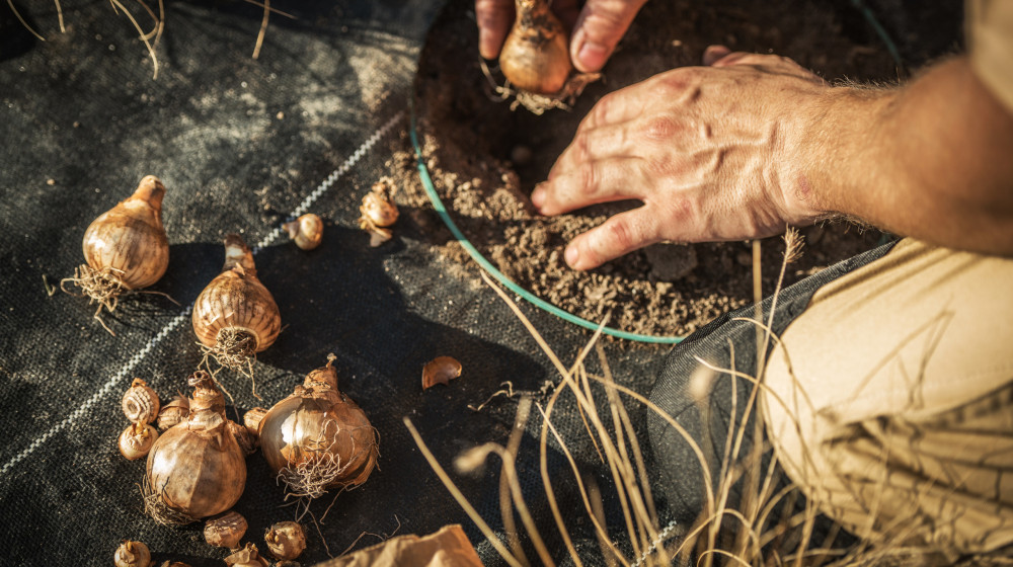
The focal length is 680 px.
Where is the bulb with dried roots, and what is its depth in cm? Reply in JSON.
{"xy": [123, 248], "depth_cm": 33.1}
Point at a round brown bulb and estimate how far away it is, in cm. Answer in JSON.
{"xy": [318, 437], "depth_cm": 30.2}
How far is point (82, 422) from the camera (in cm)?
33.6
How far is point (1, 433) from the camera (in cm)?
33.1
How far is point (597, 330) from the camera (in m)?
0.362
